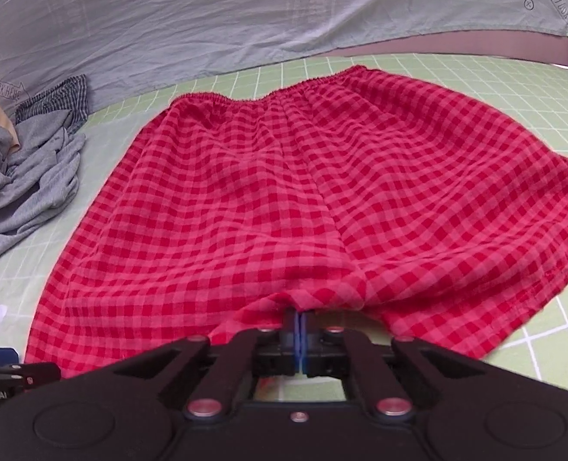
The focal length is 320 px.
| green grid mat pixel | (564, 116) |
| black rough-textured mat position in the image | Not visible |
